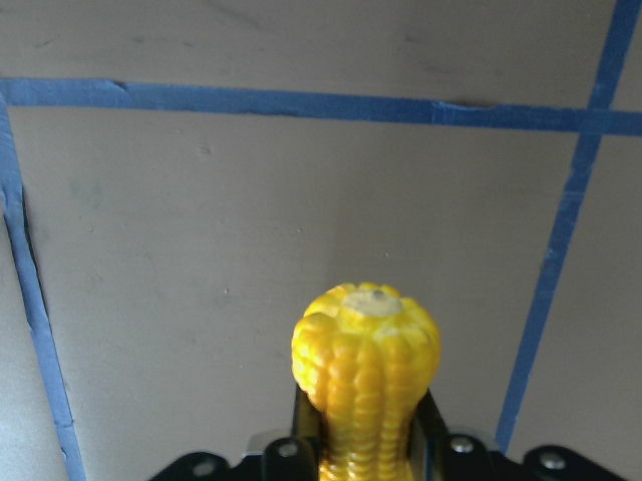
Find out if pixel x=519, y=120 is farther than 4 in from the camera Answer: Yes.
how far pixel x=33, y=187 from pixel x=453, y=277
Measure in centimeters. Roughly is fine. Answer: My estimate is 19 cm.
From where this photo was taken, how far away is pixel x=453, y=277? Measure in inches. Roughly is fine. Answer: Roughly 9 in.
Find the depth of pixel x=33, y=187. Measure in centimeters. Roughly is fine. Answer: Estimated at 19 cm.
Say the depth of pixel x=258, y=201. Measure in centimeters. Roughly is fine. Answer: Pixel x=258, y=201 sits about 20 cm away.
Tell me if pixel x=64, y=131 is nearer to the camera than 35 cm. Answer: Yes.
